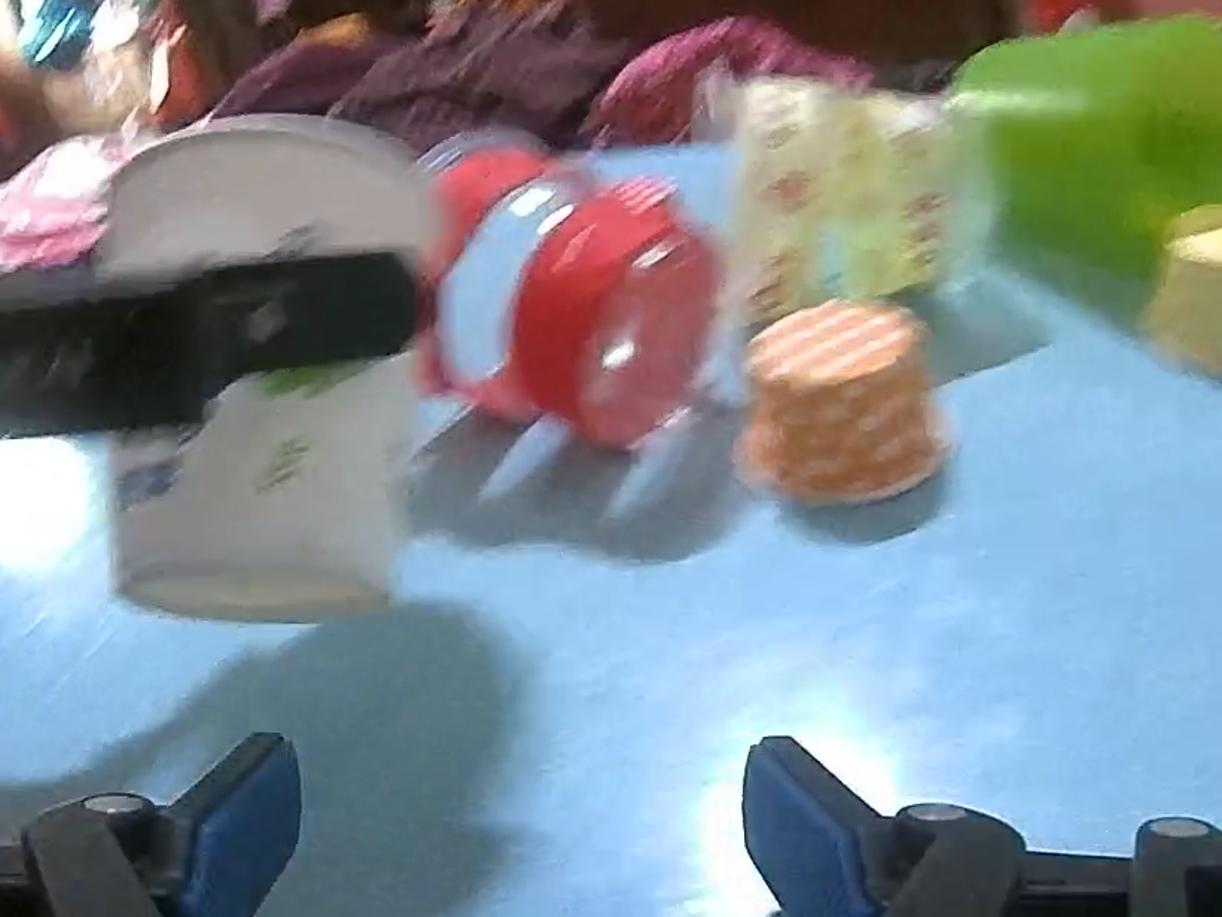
Tap the green cup at pixel (1118, 140) on its side nearest the orange dotted cup at pixel (843, 408). Does it scoot left or right as the camera sees it? Answer: right
Swiping on a touchscreen showing this image from the orange dotted cup at pixel (843, 408) straight over to the green cup at pixel (1118, 140), would the swipe go left or right? Answer: right
